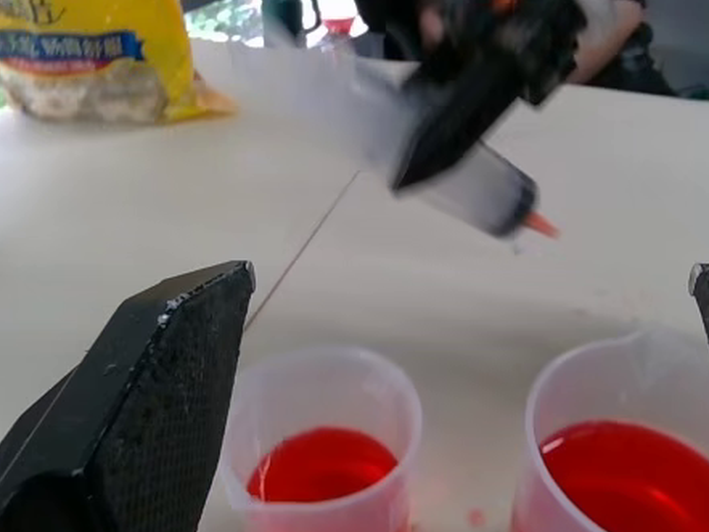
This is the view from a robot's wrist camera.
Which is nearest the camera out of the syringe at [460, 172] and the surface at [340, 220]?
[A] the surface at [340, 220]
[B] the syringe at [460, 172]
[B]
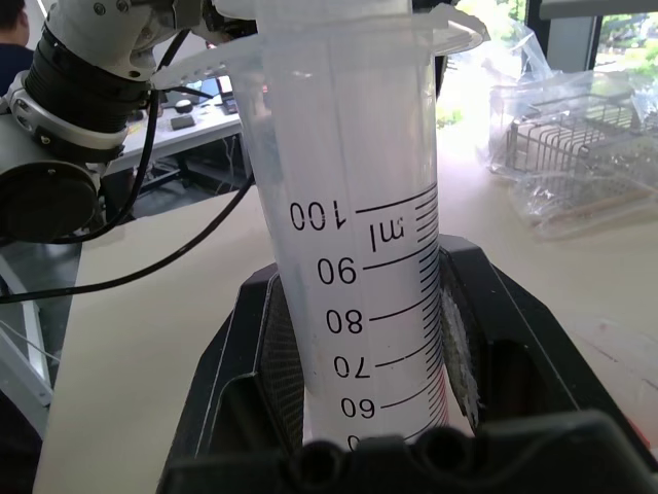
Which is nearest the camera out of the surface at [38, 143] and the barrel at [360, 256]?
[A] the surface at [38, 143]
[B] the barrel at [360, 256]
[B]
